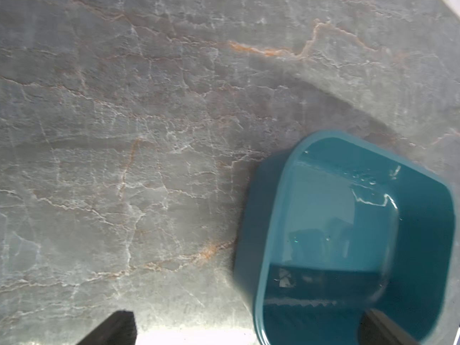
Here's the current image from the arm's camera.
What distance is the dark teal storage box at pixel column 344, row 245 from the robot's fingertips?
221 mm away.

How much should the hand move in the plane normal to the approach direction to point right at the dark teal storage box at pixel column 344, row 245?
Move 120 mm to the right and 94 mm down.

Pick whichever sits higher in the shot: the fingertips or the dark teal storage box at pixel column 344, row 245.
The dark teal storage box at pixel column 344, row 245 is higher in the shot.

